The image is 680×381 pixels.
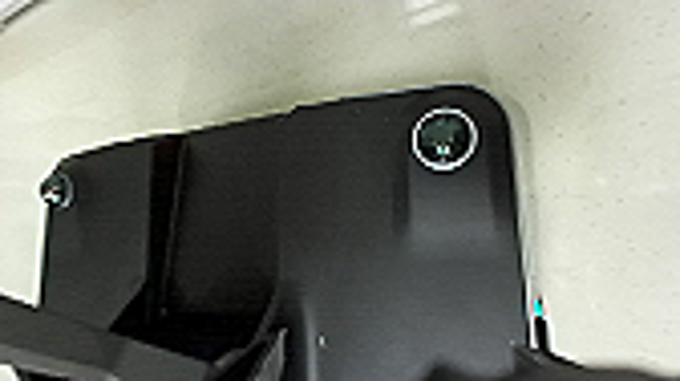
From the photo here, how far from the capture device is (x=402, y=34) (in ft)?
2.006

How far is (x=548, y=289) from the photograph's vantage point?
0.543 m

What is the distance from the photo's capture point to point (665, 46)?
480mm

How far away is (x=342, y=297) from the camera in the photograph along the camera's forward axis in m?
0.346

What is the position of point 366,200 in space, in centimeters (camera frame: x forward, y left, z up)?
(34.4, -2.6, -1.0)

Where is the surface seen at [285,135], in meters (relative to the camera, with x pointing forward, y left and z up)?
(0.384, 0.056, 0.057)

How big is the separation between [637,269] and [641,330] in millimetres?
85

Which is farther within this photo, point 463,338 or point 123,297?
point 123,297

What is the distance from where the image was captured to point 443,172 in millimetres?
318

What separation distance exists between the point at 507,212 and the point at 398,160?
0.334 feet

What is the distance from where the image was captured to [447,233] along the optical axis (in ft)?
1.037

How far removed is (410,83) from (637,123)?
12.54 inches

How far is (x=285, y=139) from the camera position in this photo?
0.384m

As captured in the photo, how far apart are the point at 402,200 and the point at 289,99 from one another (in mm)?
439

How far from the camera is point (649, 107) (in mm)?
489

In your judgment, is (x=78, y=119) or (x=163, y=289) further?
(x=78, y=119)

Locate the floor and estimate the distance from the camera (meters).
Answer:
(588, 123), 0.515 meters

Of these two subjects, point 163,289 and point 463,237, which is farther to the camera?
point 163,289
